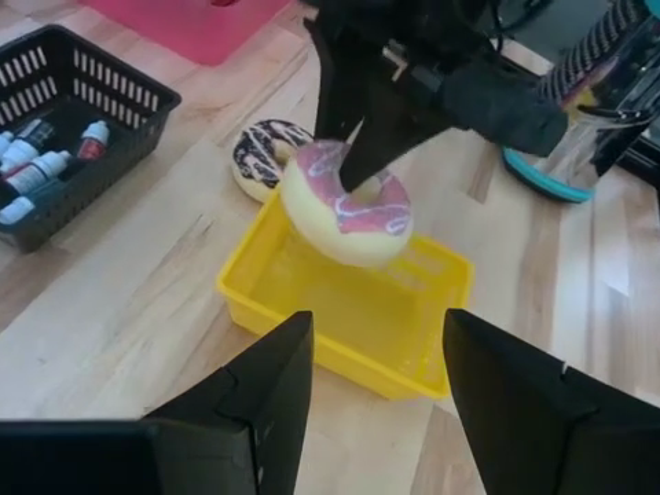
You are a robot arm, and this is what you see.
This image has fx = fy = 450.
Say the depth of the surface at column 402, row 54. Answer: 0.215 m
Say the depth of the surface at column 454, row 30. Answer: 0.200 m
Say the depth of the surface at column 299, row 369. Answer: 0.082 m
Say the depth of the surface at column 195, row 140. Answer: 0.388 m
Say the depth of the surface at column 491, row 255. Answer: 0.423 m
Say the depth of the surface at column 655, row 157. Answer: 0.590 m
